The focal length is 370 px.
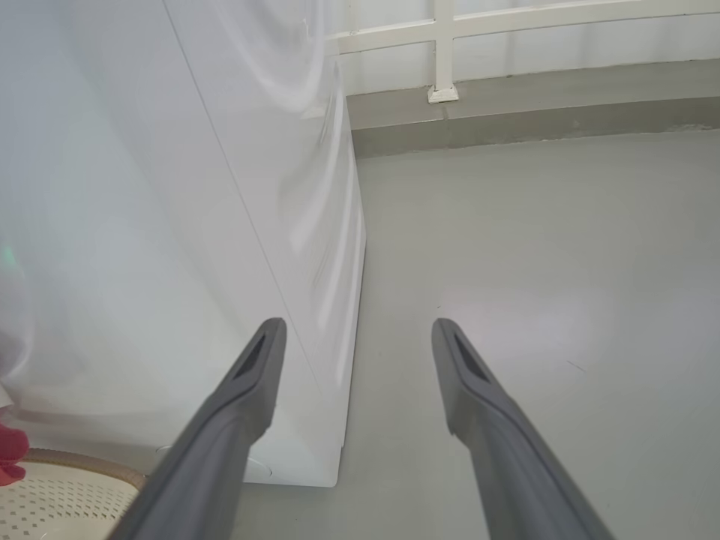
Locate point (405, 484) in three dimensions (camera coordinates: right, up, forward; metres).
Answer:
(0.048, -0.225, 0.383)

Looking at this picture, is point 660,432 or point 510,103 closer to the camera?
point 660,432

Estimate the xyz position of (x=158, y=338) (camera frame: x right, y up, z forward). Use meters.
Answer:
(-0.109, -0.037, 0.193)

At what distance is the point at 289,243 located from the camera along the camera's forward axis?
251mm

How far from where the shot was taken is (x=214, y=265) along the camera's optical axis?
16.2 centimetres

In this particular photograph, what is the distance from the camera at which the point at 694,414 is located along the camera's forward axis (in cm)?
38.5

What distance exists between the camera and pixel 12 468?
0.820 ft

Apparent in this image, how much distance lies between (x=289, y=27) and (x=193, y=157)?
17.4 centimetres

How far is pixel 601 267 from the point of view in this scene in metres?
0.555

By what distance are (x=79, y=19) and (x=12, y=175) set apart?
2.63 inches

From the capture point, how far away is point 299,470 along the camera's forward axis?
342 millimetres

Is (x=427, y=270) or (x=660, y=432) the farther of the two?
(x=427, y=270)

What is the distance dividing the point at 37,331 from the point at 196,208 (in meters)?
0.138

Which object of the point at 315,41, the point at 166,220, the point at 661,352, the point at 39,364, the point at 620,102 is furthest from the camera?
the point at 620,102

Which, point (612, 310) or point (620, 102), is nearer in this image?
point (612, 310)

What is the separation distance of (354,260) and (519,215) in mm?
342

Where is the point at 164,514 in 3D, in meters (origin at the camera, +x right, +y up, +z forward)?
(-0.028, -0.035, 0.051)

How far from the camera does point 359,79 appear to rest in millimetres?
984

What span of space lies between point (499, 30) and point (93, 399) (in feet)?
3.296

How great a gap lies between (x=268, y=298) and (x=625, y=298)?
513 mm

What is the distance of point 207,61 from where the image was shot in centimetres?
15.5

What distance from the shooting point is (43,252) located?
150 millimetres

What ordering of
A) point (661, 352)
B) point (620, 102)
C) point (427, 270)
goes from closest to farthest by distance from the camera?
point (661, 352) < point (427, 270) < point (620, 102)
